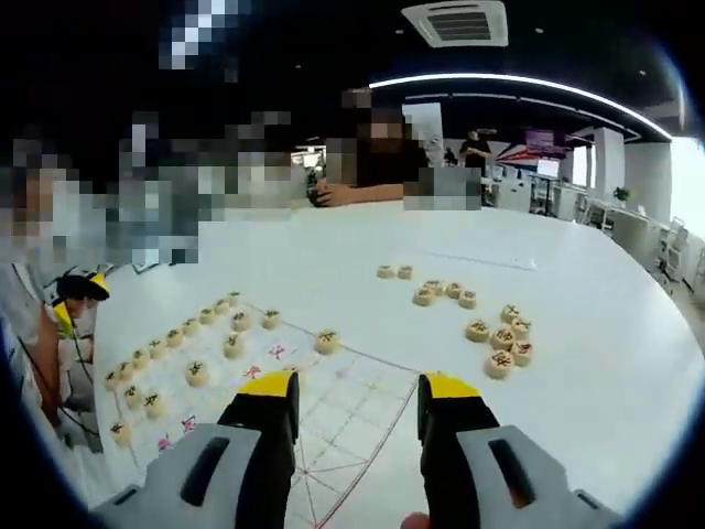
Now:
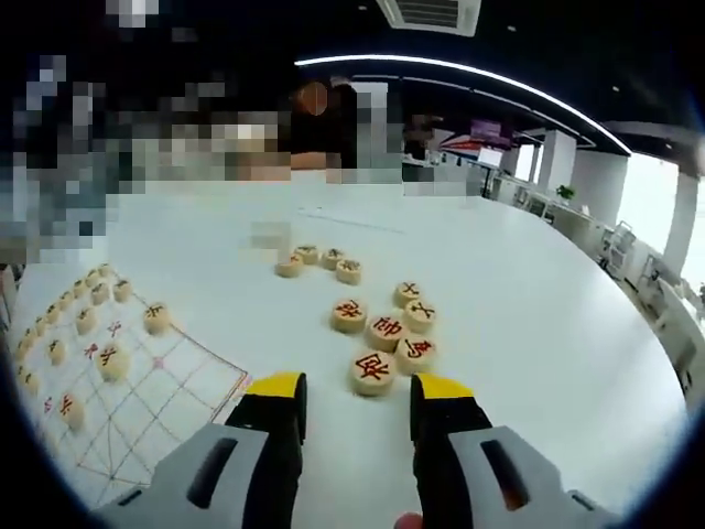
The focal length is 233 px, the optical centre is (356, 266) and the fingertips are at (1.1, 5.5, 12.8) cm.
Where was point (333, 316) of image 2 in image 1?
[469, 332]
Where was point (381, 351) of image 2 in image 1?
[503, 350]
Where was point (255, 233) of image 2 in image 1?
[382, 269]
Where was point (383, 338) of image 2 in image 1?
[503, 343]
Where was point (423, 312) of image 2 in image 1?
[523, 325]
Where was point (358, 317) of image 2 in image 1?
[485, 331]
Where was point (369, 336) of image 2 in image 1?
[494, 342]
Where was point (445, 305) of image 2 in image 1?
[539, 320]
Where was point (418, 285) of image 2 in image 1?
[517, 307]
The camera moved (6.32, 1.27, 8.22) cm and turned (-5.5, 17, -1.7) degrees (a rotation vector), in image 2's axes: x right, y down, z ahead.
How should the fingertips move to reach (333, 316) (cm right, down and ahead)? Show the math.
Match in image 1: (469, 332)
Lens distortion: too large to triangulate
Estimated depth ≈ 15.9 cm
Right of the camera ≈ -1.7 cm
Down from the camera ≈ 3.5 cm
From the fingertips = (right, down, depth) - fingertips = (-1.7, 3.5, 15.9) - (1.1, 5.5, 12.8) = (-2.8, -2.0, 3.1) cm
Between the fingers? no
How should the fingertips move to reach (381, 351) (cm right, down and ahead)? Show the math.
Match in image 1: (503, 350)
Lens distortion: too large to triangulate
Estimated depth ≈ 14.4 cm
Right of the camera ≈ 1.6 cm
Down from the camera ≈ 5.5 cm
From the fingertips = (right, down, depth) - fingertips = (1.6, 5.5, 14.4) - (1.1, 5.5, 12.8) = (0.5, 0.0, 1.6) cm
Between the fingers? no
